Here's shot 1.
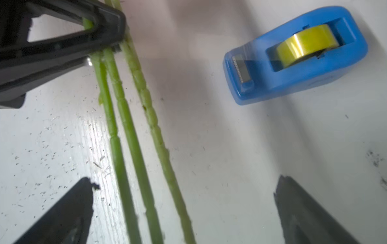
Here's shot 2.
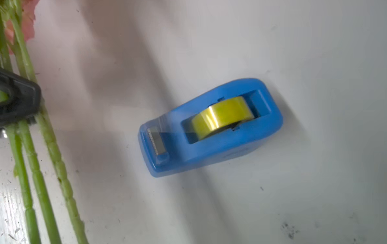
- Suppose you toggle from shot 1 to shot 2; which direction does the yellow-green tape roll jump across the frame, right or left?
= left
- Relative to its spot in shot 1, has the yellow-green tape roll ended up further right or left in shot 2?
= left
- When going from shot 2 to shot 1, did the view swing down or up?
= down
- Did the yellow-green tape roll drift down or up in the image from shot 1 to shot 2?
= down
